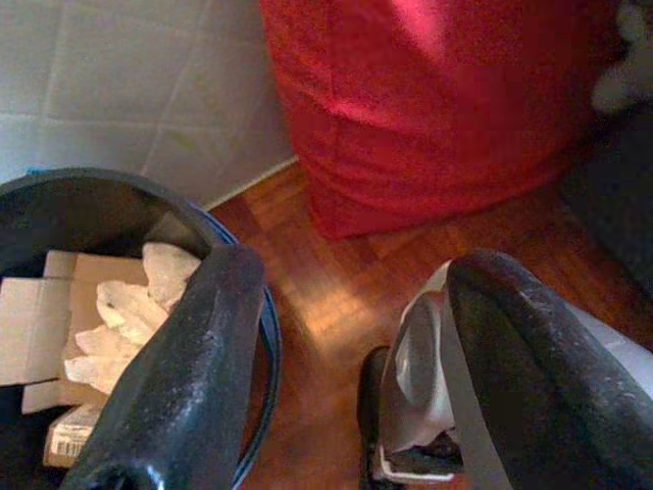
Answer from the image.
Measured point to point, the dark round bin at [70, 188] and pixel [143, 193] are 6.3 centimetres apart.
Measured point to point, pixel [304, 400] and pixel [219, 108] are 37.2 centimetres apart.
Measured point to point, pixel [510, 271] and pixel [325, 213] are 46.0 centimetres apart.
Measured point to point, pixel [22, 422] and pixel [310, 32] are 43.6 centimetres apart.
From the viewpoint of this photo, the dark round bin at [70, 188] is 33.8 centimetres away.
